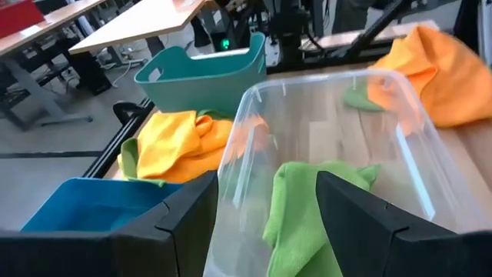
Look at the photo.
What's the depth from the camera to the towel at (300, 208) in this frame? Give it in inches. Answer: approximately 10.3 in
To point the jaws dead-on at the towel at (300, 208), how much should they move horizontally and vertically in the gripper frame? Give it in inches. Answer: right: 1.8 in; down: 4.0 in
